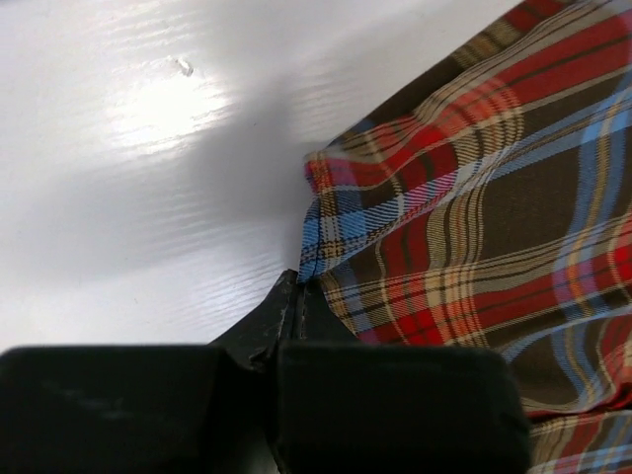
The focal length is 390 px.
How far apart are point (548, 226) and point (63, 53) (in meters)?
0.21

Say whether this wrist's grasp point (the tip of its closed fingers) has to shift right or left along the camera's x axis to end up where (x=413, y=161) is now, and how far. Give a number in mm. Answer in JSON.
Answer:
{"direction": "right", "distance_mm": 43}

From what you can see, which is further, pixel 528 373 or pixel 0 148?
pixel 528 373

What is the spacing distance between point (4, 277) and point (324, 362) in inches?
7.75

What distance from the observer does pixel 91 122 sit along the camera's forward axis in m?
0.15

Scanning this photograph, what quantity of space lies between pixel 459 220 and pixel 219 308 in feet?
0.40

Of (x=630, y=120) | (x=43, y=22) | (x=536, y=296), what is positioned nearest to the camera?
(x=43, y=22)

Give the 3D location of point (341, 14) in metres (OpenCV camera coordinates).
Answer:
(0.010, -0.089, 0.151)

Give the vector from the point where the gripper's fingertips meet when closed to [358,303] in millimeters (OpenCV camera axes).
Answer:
(26, 13, 33)

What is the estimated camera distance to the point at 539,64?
148 millimetres

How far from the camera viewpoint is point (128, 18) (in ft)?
0.47

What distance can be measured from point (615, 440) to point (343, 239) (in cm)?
25.8

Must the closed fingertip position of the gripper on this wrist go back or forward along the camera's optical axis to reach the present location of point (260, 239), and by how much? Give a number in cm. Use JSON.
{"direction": "forward", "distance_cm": 3.1}

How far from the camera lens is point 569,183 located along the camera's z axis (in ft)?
0.56

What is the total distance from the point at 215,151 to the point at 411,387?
15.0 cm

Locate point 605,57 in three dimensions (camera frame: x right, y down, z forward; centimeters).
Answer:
(11.0, -6.9, 14.6)

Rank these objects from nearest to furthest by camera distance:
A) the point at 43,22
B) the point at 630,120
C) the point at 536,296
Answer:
1. the point at 43,22
2. the point at 630,120
3. the point at 536,296

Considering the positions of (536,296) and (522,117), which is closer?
(522,117)

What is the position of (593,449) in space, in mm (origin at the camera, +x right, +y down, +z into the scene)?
(188, 142, 260)

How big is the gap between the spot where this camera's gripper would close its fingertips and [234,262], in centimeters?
4.7

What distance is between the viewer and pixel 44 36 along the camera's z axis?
0.463 feet

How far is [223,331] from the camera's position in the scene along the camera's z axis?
0.20 metres

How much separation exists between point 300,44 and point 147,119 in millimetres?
69

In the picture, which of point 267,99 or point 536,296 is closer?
point 267,99

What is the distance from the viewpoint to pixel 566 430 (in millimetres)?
240

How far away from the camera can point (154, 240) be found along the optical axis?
6.86 inches

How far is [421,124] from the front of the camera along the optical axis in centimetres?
15.4
